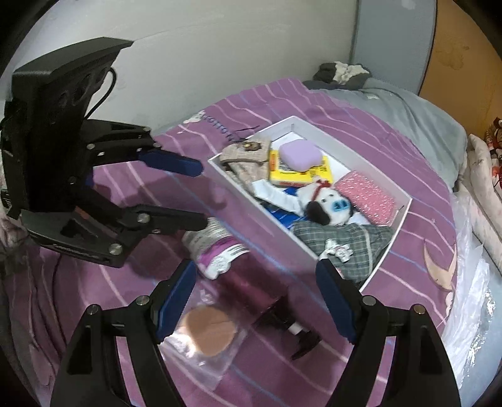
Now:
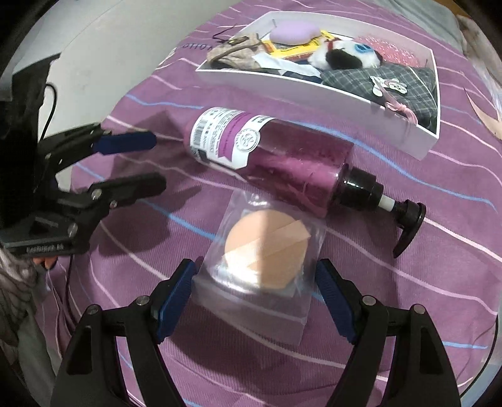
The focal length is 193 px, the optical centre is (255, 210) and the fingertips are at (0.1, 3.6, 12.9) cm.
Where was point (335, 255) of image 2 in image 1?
[253, 346]
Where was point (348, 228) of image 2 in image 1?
[267, 334]
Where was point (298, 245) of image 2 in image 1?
[227, 335]
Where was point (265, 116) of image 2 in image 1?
[238, 250]
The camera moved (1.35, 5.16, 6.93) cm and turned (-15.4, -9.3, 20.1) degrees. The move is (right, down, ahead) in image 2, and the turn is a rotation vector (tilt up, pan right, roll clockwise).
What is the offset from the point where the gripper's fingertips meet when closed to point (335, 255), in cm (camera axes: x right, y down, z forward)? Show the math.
Match in image 1: (253, 346)
Lens distortion: too large to triangulate
Depth ≈ 11.3 cm
Right of the camera ≈ 5.1 cm
Down from the camera ≈ 2.9 cm
From the fingertips = (right, down, depth) - fingertips = (5.1, 2.9, 11.3) - (0.1, 3.6, 12.9) = (5.0, -0.7, -1.6) cm
Would the fingertips close on that exact spot? maybe
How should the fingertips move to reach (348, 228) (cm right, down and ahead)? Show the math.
Match in image 1: (267, 334)
Lens distortion: too large to triangulate
Depth ≈ 11.6 cm
Right of the camera ≈ 6.1 cm
Down from the camera ≈ 1.2 cm
From the fingertips = (right, down, depth) - fingertips = (6.1, 1.2, 11.6) - (0.1, 3.6, 12.9) = (6.0, -2.4, -1.3) cm
Would the fingertips close on that exact spot? no
